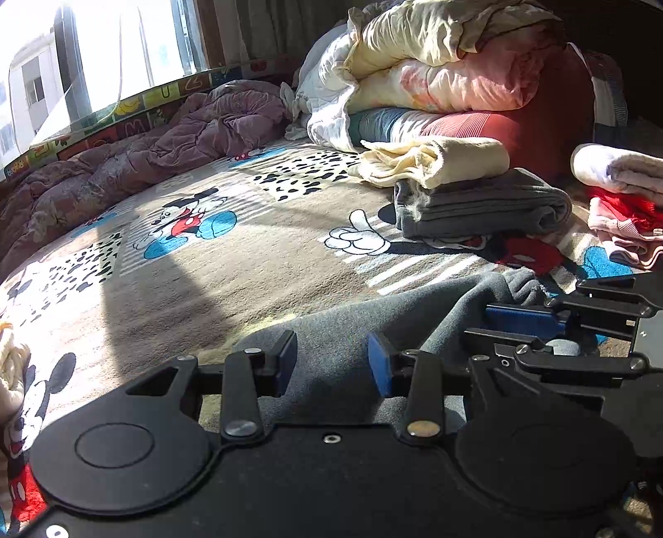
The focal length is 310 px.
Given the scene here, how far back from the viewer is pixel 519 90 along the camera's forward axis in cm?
37.8

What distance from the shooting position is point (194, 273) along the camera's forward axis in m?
0.381

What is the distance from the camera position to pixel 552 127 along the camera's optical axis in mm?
405

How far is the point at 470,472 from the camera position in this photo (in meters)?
0.044

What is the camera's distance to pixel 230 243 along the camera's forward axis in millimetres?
437

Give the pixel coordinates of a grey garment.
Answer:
(373,327)

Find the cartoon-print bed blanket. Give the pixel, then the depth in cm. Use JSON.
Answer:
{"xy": [207, 265], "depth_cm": 39.5}

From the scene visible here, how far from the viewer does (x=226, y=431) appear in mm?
59

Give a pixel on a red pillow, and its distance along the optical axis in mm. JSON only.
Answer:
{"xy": [552, 124], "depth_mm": 403}

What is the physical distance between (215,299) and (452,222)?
0.292 m

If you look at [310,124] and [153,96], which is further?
[153,96]

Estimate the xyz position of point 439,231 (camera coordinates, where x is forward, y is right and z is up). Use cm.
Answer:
(35.9, 13.0, 4.2)

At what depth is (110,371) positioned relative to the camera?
0.812 feet

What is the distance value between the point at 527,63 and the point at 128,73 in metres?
1.559

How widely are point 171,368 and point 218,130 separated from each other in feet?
4.009

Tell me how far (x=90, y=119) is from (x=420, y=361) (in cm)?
161.9

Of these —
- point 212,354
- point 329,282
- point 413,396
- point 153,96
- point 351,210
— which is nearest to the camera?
point 413,396

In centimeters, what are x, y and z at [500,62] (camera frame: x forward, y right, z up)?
(38.5, 28.9, 35.2)

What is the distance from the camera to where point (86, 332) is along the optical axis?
1.006ft

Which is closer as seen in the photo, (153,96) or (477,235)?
(477,235)
